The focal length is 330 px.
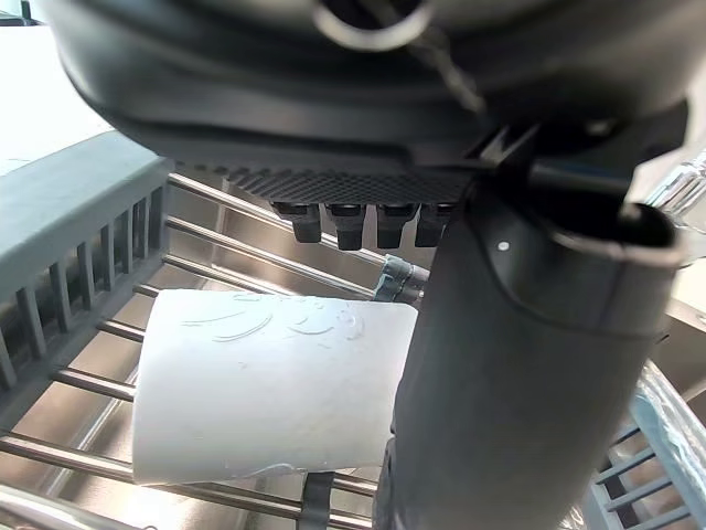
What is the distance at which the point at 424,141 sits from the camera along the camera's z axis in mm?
48

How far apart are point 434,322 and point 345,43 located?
4.4 centimetres

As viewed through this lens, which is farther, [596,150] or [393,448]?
[393,448]

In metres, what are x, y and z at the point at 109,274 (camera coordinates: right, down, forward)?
(-0.144, -0.004, 0.186)

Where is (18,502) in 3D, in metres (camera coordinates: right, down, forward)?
(-0.113, 0.072, 0.102)

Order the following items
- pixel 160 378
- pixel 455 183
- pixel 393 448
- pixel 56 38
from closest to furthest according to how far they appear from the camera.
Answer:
1. pixel 56 38
2. pixel 455 183
3. pixel 393 448
4. pixel 160 378

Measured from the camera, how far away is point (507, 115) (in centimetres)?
4.5

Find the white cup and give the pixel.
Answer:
(266,387)

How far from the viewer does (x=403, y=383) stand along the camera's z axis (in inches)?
2.86

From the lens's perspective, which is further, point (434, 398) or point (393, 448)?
point (393, 448)

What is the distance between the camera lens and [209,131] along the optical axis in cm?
4.9

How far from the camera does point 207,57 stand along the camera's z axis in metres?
0.039

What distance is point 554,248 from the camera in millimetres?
43

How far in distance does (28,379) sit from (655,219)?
0.210 meters

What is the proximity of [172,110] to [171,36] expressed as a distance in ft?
0.033

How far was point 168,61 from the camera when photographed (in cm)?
4.0

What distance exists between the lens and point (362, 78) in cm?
4.1

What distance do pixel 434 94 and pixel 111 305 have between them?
0.206 m
